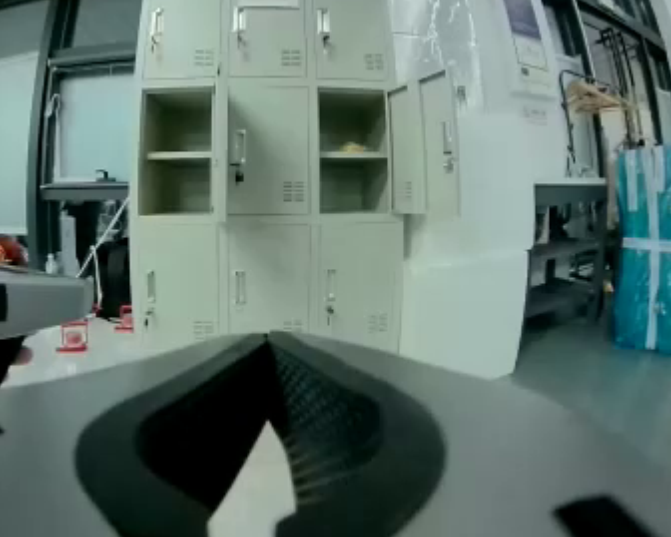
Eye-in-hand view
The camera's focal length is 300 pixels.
The nearer to the camera, of the spot at pixel (52, 120) and the spot at pixel (524, 58), is the spot at pixel (52, 120).
The depth gap between the spot at pixel (166, 46) and the farther spot at pixel (492, 120) is 28.3 cm.
From the lens, the spot at pixel (350, 224) is about 97.7 cm away.
Seen from the camera, the spot at pixel (496, 48) lies at a depth of 143.7 cm.
Seen from the camera, the spot at pixel (100, 270) lies at a depth of 113.8 cm.
The real-world distance between the spot at pixel (350, 224) and the spot at pixel (100, 270) is approximately 113.3 cm.
